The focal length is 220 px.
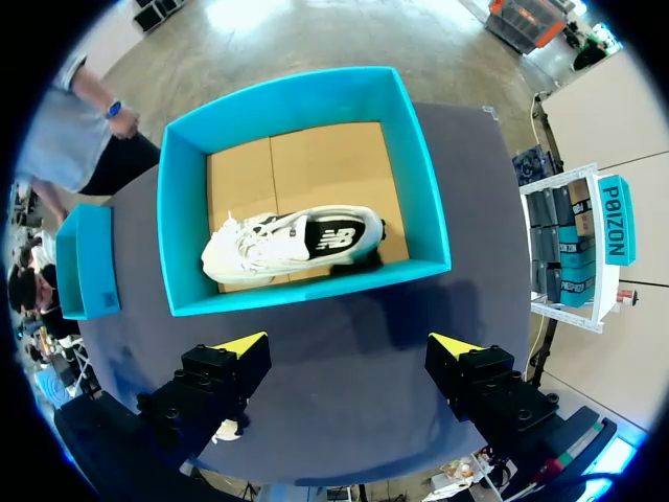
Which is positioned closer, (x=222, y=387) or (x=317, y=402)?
(x=222, y=387)

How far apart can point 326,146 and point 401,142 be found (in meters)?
0.143

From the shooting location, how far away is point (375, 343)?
377mm

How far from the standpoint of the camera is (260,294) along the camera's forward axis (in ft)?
0.903

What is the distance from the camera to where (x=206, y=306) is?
0.756ft

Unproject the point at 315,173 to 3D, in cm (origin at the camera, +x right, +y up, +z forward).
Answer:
(-6.0, 14.7, 36.3)

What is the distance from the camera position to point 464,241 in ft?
1.248

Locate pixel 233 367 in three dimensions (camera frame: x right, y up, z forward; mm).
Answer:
(-47, -45, 73)

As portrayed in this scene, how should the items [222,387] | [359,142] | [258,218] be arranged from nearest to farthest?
[222,387] < [258,218] < [359,142]

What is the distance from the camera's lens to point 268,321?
0.368 meters

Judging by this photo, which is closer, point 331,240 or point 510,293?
point 331,240

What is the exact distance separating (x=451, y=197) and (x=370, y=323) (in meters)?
0.280

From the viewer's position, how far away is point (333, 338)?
0.374 metres

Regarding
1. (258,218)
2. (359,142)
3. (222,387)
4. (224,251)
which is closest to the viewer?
(222,387)

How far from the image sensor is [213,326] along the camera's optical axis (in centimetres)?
36.4

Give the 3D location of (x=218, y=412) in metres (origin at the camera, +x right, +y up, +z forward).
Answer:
(-0.046, -0.054, 0.052)

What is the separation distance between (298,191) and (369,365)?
0.341 metres

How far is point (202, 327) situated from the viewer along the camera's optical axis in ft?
1.190

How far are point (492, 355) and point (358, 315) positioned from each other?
311 millimetres

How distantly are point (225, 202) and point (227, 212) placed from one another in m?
0.021

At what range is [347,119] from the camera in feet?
1.146

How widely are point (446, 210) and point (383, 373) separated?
0.334 m
